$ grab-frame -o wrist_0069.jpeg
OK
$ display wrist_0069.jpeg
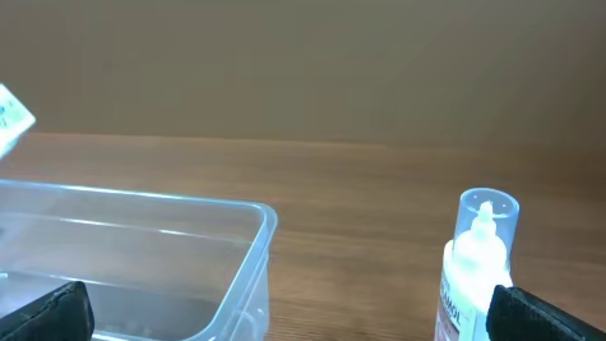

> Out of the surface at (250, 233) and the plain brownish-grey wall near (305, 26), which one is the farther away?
plain brownish-grey wall near (305, 26)
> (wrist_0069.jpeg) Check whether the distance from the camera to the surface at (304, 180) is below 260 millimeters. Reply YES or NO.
NO.
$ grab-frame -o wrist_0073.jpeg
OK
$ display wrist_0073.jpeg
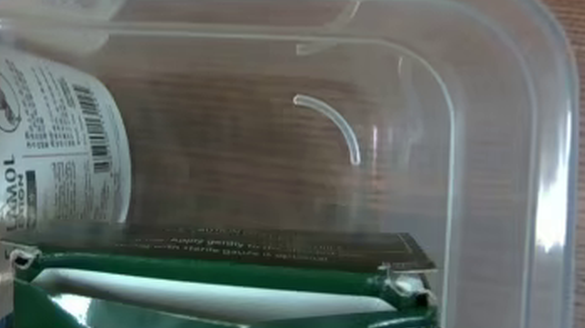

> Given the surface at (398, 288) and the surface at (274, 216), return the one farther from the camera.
surface at (274, 216)
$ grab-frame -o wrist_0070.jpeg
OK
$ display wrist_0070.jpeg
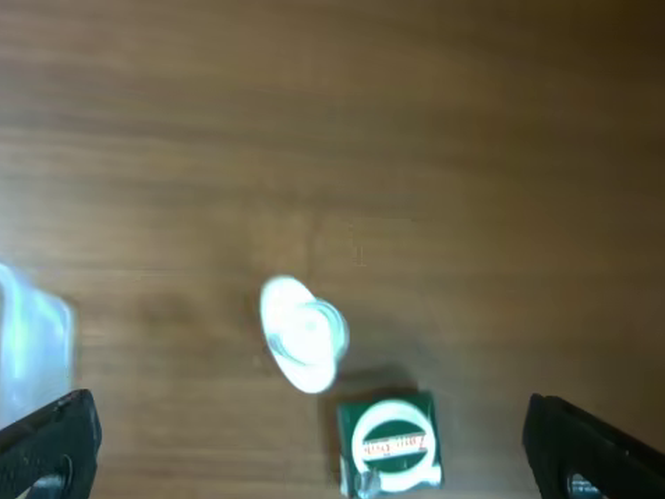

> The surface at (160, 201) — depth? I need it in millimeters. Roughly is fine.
327
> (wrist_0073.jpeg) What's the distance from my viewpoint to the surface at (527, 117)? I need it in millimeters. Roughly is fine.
191
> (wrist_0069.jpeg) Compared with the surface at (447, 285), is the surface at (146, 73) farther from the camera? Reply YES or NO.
YES.
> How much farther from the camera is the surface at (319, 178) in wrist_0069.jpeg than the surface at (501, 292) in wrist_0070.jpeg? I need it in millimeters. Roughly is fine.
176
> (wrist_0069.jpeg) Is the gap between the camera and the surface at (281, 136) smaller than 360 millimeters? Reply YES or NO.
NO.
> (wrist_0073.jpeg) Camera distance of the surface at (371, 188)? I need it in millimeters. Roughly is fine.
191
